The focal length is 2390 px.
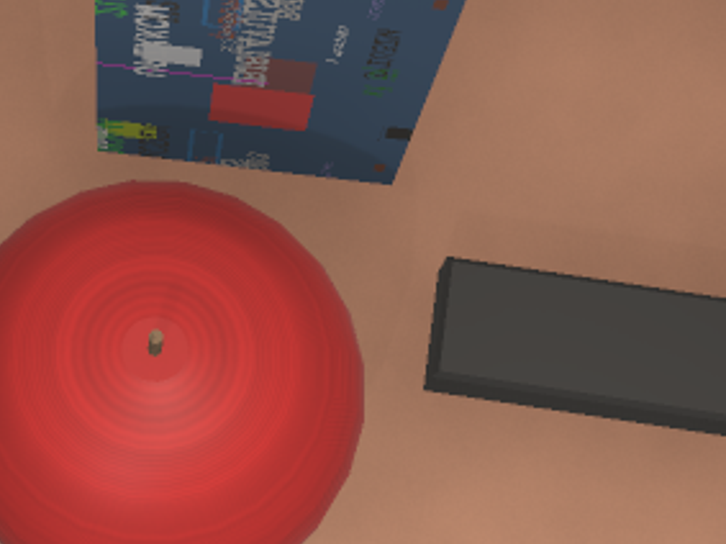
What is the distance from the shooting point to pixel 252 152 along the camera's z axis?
0.505 meters

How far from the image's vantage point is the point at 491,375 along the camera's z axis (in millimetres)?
494

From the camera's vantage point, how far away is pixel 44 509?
1.416 feet

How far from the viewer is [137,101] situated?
479 mm

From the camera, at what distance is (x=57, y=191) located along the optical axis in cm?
51.1
